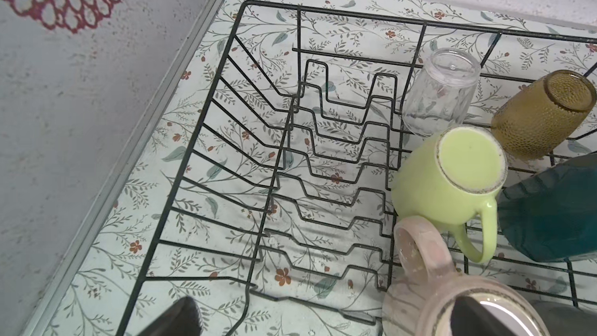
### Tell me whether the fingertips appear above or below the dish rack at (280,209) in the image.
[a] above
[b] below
[b]

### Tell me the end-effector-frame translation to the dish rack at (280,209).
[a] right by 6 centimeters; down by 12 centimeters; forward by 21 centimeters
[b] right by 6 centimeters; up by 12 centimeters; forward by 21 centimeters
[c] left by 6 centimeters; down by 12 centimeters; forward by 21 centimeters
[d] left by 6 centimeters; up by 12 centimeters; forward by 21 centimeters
[c]

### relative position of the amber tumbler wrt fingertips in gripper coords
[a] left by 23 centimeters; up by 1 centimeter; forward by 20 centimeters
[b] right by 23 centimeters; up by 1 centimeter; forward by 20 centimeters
[b]

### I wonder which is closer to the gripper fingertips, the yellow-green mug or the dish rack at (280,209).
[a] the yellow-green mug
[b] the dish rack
[a]

